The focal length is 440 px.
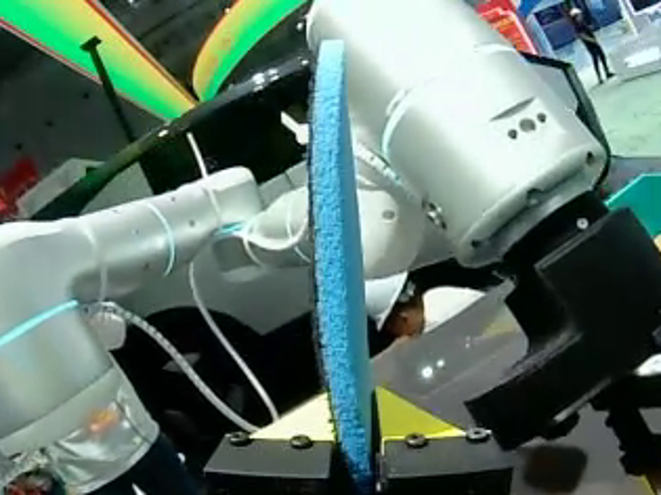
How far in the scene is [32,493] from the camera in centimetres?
186.4

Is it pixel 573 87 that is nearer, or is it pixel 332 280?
pixel 332 280

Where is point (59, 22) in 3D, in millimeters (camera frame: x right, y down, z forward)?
(-3885, -3111, 4846)

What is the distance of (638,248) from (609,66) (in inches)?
286.22

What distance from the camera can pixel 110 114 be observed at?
6.42 m

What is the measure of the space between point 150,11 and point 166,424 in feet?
21.35

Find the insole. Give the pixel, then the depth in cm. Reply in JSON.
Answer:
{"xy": [332, 231], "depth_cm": 9.4}

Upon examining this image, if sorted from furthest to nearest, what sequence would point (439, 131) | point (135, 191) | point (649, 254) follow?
1. point (135, 191)
2. point (439, 131)
3. point (649, 254)

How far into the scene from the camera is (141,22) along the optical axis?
20.717 ft

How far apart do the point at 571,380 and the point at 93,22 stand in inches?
281.10

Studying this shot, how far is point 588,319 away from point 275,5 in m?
7.14

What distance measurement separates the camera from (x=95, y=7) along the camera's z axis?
5066 millimetres

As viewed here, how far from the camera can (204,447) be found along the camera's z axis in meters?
2.60

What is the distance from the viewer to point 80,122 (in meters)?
6.32

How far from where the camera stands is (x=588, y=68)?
19.017 ft

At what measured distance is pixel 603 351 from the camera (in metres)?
0.15

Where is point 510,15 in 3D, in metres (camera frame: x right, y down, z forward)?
(2.996, -3.904, 6.325)

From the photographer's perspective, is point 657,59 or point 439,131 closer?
point 439,131
